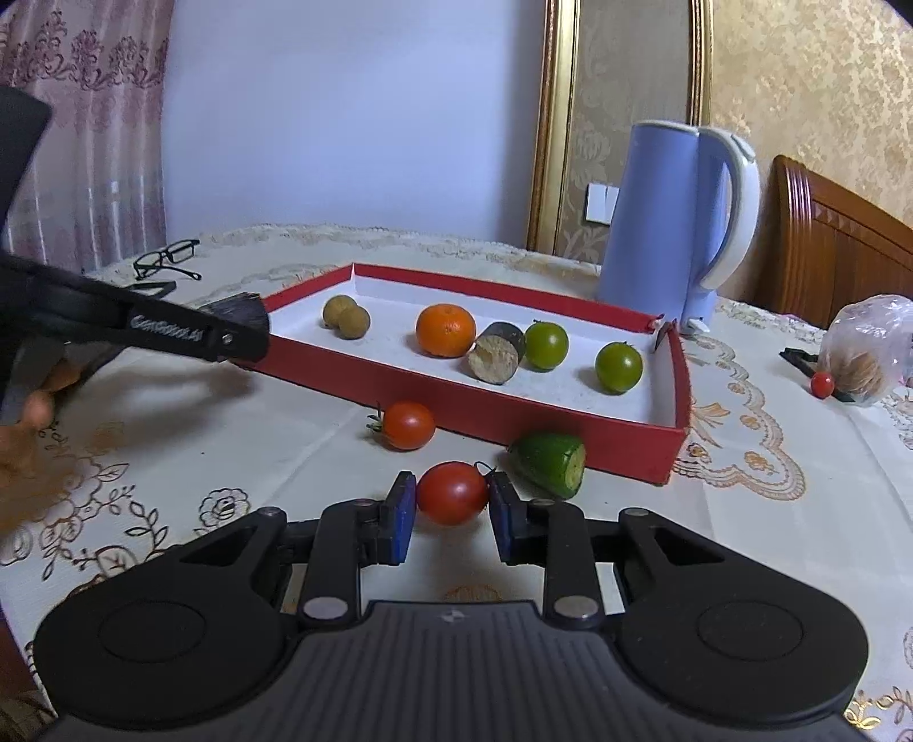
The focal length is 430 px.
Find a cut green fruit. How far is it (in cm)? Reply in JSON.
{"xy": [549, 459], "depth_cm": 18.6}
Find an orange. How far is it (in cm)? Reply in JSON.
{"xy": [445, 328], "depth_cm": 30.6}
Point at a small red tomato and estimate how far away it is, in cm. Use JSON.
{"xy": [451, 495], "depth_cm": 12.9}
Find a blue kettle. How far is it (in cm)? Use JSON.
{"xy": [673, 246], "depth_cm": 38.9}
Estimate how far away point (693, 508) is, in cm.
18.8
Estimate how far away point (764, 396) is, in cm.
30.2
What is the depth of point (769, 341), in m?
0.44
